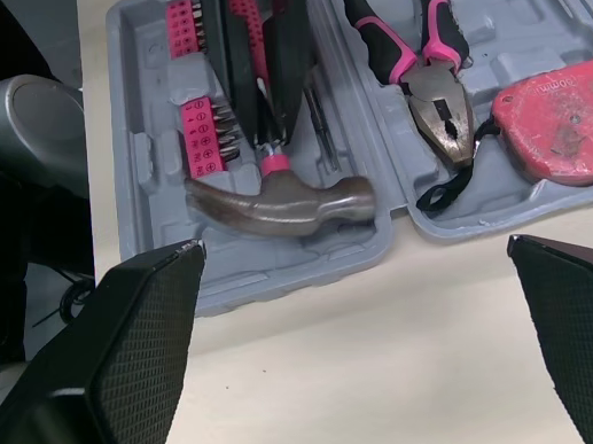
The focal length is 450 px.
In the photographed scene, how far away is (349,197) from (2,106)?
0.297 metres

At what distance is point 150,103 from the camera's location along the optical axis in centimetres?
24.9

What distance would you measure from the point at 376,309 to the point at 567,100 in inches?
4.92

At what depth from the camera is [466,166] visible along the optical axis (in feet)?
0.651

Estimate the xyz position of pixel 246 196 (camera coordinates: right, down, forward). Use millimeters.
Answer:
(-21, -10, 188)

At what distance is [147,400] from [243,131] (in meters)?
0.140

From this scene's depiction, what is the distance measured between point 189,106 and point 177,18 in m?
0.067

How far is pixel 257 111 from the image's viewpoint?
19.1 cm

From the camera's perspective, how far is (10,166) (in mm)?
355

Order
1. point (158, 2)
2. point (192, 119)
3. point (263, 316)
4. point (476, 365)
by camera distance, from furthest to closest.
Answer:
1. point (158, 2)
2. point (192, 119)
3. point (263, 316)
4. point (476, 365)

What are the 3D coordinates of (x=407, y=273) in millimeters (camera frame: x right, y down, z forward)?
(48, 22, 194)

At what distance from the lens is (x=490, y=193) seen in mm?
194

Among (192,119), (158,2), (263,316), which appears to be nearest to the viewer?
(263,316)

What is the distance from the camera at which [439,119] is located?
0.205 m

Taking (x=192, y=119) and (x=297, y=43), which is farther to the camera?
(x=192, y=119)

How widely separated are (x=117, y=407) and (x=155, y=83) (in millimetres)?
223

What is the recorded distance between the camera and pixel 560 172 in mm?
182

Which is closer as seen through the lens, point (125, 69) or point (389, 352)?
point (389, 352)

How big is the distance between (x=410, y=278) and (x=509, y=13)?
152 mm

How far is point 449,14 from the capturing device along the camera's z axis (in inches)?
8.87

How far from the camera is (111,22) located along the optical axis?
26.5cm

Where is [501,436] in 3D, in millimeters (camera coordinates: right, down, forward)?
(76, 80, 166)

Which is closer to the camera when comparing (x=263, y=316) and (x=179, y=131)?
(x=263, y=316)
